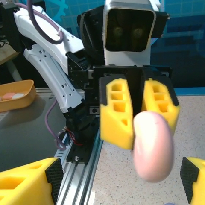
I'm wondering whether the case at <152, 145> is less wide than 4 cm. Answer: Yes.
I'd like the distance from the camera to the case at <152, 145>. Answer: 10.2 cm.
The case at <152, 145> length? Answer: close to 4.7 cm
